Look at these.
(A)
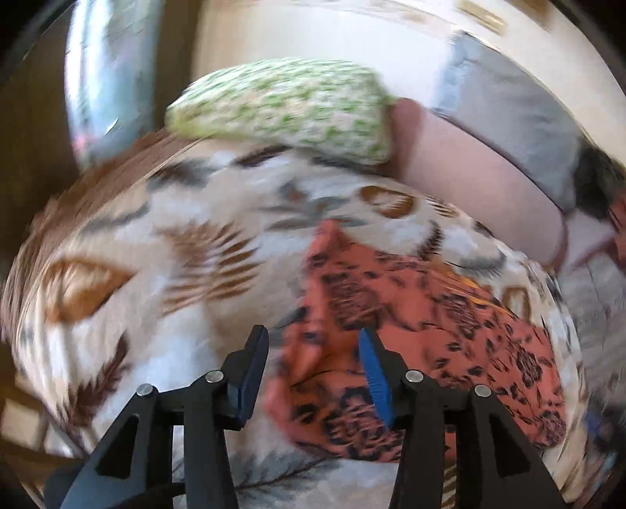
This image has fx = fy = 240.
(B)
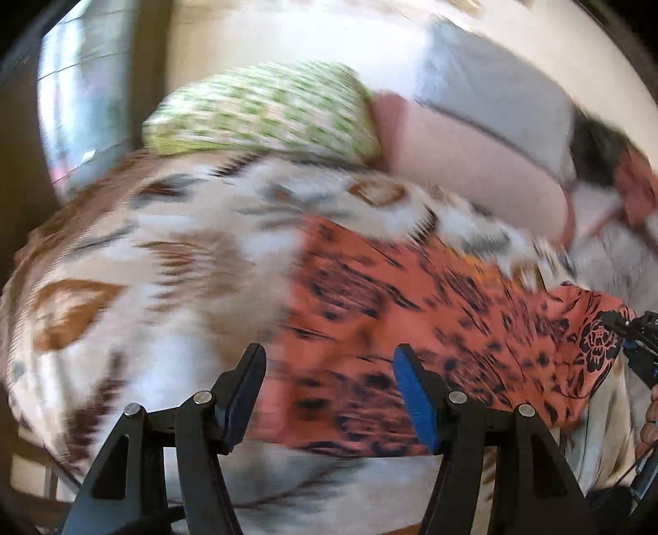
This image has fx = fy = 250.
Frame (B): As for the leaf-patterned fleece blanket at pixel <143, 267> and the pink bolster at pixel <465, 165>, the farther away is the pink bolster.
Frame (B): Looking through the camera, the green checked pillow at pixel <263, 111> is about 0.41 meters away.
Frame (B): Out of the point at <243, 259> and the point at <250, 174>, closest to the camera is the point at <243, 259>.
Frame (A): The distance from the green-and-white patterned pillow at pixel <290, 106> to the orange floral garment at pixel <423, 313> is 0.45 meters.
